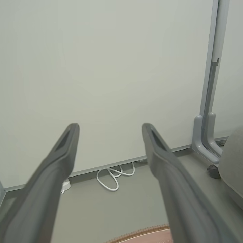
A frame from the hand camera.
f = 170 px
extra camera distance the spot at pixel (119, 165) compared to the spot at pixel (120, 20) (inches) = 13
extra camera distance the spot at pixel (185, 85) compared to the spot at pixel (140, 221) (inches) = 5
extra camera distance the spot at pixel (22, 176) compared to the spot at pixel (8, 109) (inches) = 5
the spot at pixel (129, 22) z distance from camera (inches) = 22
